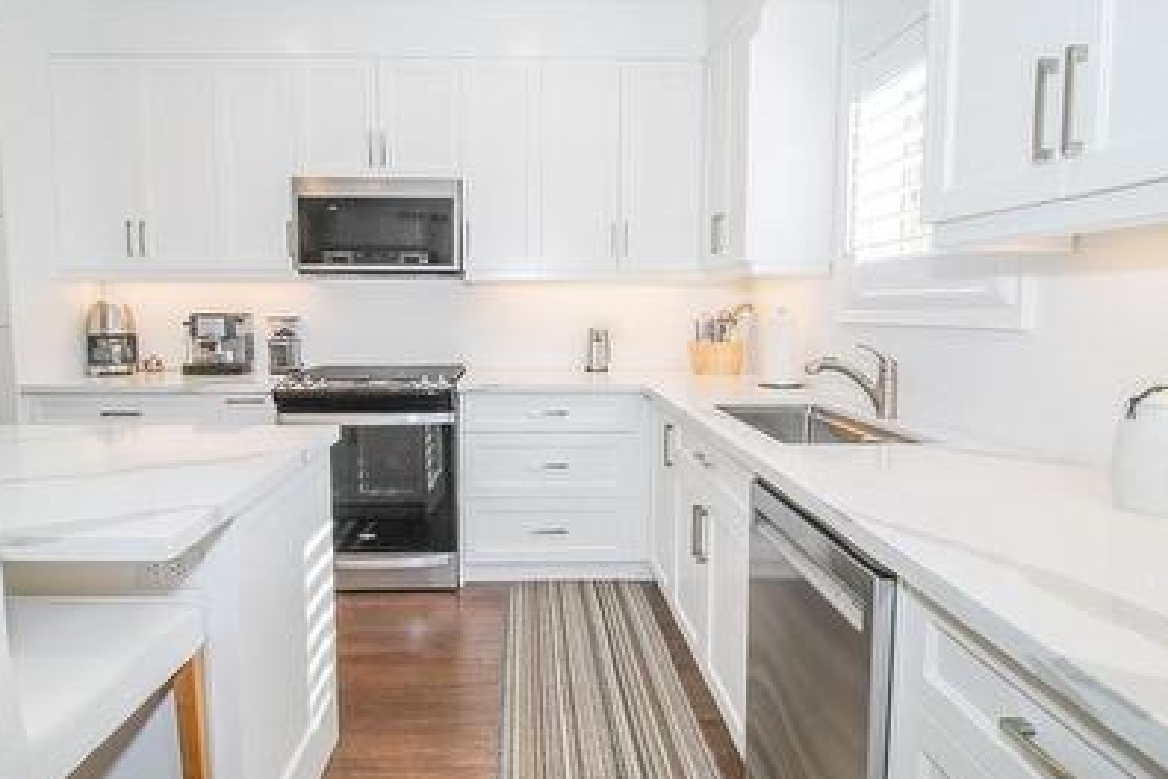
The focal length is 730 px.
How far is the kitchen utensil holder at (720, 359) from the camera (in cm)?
333.0
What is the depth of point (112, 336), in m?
3.44
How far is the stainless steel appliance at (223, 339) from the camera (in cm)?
348.6
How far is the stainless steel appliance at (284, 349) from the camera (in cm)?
356.1
